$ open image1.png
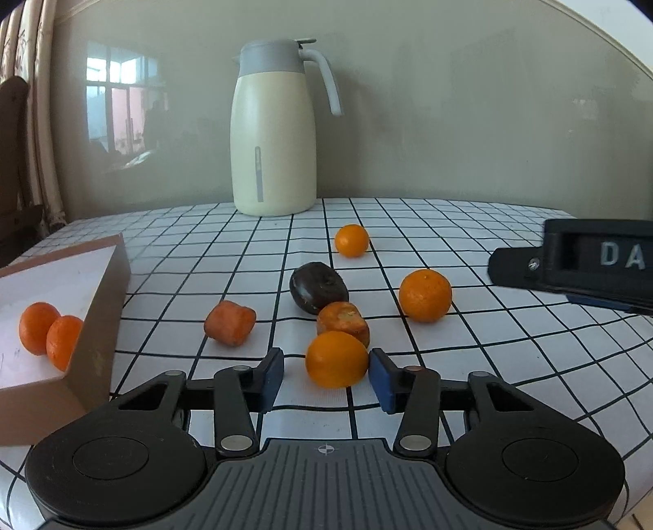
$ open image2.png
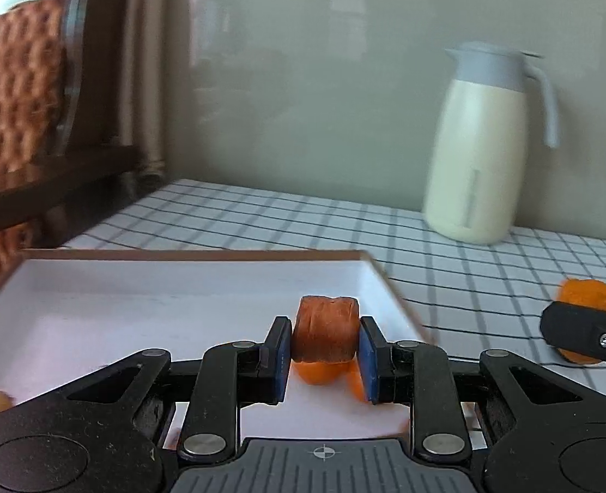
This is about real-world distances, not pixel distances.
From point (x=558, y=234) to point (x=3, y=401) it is 73.9 centimetres.
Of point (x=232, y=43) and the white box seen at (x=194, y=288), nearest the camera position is the white box seen at (x=194, y=288).
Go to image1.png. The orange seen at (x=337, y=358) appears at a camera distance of 13.9 centimetres.
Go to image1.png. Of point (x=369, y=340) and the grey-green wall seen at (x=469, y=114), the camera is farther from the grey-green wall seen at (x=469, y=114).
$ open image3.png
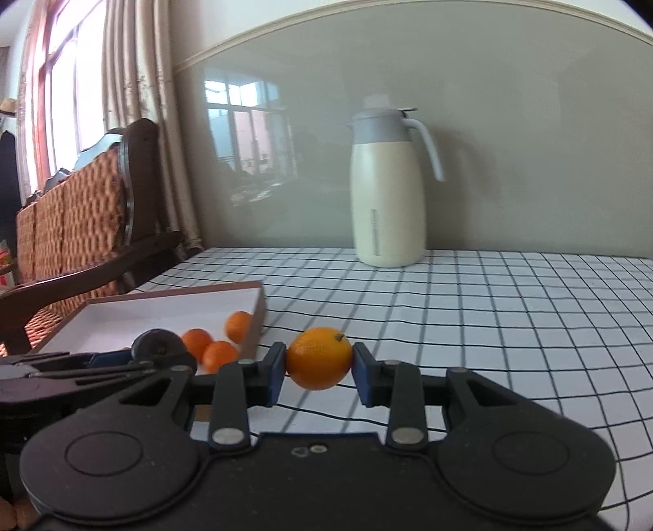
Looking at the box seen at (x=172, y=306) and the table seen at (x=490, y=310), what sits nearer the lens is the table.
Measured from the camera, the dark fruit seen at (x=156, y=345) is 18.2 centimetres away.
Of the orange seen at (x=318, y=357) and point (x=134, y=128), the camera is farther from point (x=134, y=128).
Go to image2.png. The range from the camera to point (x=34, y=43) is 52.0 centimetres.
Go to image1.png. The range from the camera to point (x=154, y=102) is 45.5 centimetres.
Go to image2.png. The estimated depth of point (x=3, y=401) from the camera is 19.4 centimetres.
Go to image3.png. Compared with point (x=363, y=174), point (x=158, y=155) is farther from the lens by 23.1 centimetres.
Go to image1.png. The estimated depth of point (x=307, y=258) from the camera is 31.3 centimetres.
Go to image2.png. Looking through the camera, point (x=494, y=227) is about 51.9 centimetres away.
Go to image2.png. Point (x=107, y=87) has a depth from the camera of 61.7 centimetres.
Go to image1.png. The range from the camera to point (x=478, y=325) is 20.9 centimetres.
